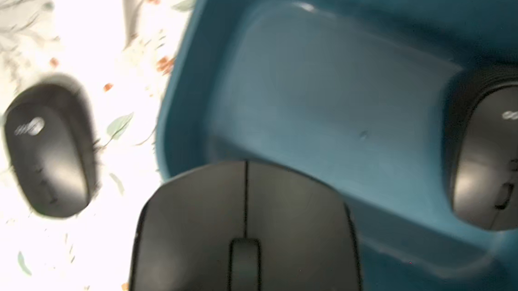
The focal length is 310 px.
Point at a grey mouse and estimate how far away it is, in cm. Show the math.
Location: (507, 112)
Edge pixels: (499, 230), (510, 66)
Size in pixels = √((510 - 499)² + (230 - 66)²) = 164 px
Physical size ≈ 9.2 cm
Distance from the camera = focal length · physical size / size in pixels = 310 · 9.2 / 164 = 17.4 cm
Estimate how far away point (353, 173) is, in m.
0.218
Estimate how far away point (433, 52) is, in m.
0.206
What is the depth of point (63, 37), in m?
0.231
